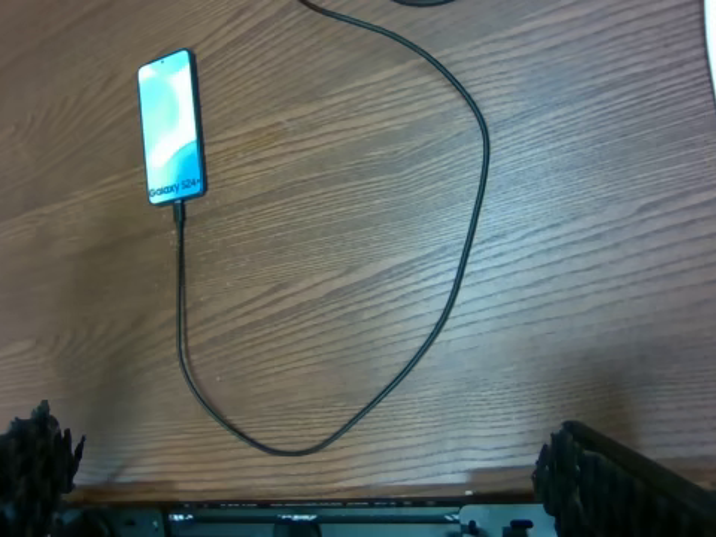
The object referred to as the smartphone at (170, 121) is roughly 15.6 centimetres long.
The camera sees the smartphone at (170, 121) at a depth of 51.7 centimetres.
